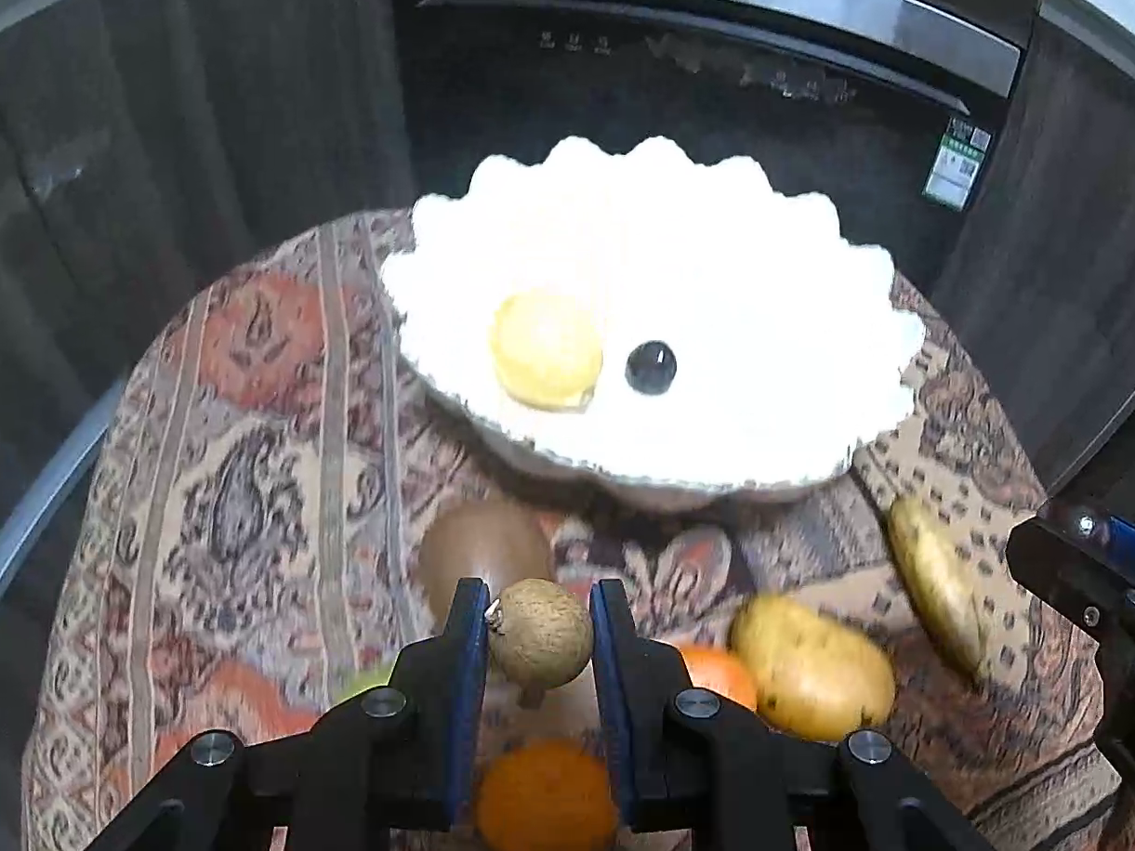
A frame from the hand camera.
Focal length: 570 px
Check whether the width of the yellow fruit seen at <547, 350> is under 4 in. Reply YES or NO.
YES
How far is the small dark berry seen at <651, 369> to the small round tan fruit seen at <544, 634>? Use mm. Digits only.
205
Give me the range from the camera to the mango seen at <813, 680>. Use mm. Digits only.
183
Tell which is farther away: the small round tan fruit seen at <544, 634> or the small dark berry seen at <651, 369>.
small dark berry
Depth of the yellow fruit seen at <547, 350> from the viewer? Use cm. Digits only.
26.3
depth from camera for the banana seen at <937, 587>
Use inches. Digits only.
8.3
